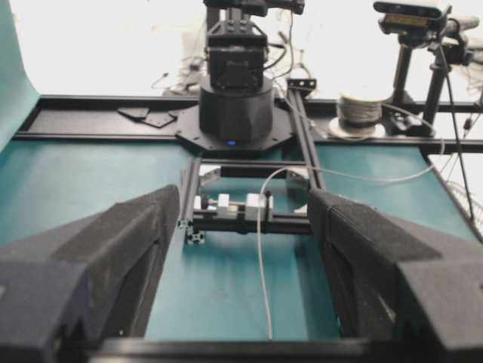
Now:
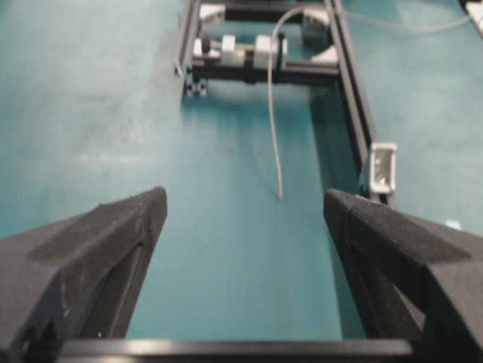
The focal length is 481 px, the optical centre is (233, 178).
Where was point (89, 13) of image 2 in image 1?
[102, 169]
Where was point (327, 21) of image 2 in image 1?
[307, 177]
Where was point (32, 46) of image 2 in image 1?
[53, 200]
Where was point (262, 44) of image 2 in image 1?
[252, 200]
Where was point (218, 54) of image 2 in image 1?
[215, 208]
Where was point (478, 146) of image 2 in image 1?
hidden
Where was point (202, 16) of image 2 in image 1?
[201, 174]
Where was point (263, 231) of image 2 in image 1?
out of view
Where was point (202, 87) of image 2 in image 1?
[201, 237]
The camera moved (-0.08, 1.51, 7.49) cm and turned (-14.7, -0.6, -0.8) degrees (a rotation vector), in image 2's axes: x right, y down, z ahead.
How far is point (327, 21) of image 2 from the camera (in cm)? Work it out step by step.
In image 1: (307, 177)
Lens distortion: small
Corrected for the turn = (307, 177) rotated by (14.7, 0.6, 0.8) degrees = (316, 52)
Shift in y = 52 - 21 = 31 px
Pixels from centre = 52 - 178 = -126 px
Depth = (focal length × move down - pixels from centre × move ahead) / shift = (481 × 1.51 - (-126) × 7.49) / 31 = (726.31 - (-943.74)) / 31 = 1670.05 / 31 = 53.9 cm
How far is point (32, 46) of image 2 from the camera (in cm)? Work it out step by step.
In image 1: (53, 200)
Lens distortion: small
Corrected for the turn = (53, 200) rotated by (14.7, 0.6, 0.8) degrees = (55, 73)
Shift in y = 73 - 46 = 27 px
Pixels from centre = 73 - 178 = -105 px
Depth = (focal length × move down - pixels from centre × move ahead) / shift = (481 × 1.51 - (-105) × 7.49) / 27 = (726.31 - (-786.45)) / 27 = 1512.76 / 27 = 56.0 cm
